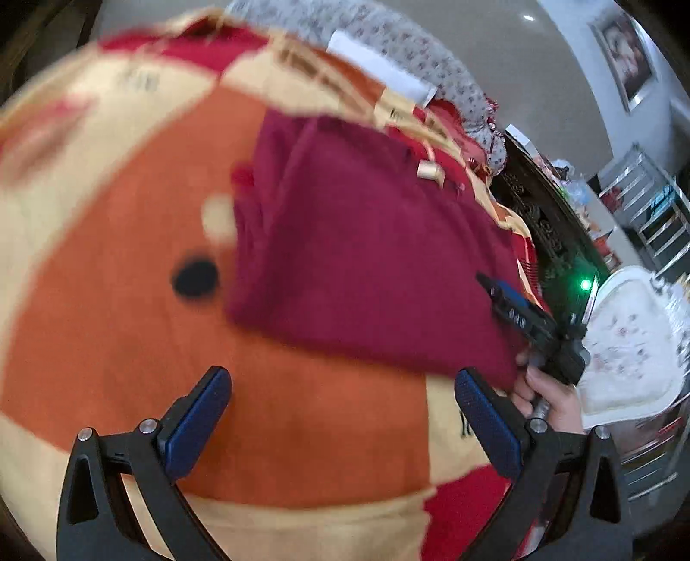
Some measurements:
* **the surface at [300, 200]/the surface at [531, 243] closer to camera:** the surface at [300, 200]
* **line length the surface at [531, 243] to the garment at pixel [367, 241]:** 0.734 meters
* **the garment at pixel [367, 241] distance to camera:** 0.207 meters
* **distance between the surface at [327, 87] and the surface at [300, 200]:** 0.271 meters
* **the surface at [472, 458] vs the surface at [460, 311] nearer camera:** the surface at [472, 458]
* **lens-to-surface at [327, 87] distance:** 0.311 meters
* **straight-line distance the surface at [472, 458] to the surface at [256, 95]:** 0.404 meters
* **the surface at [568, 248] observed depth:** 0.838 meters
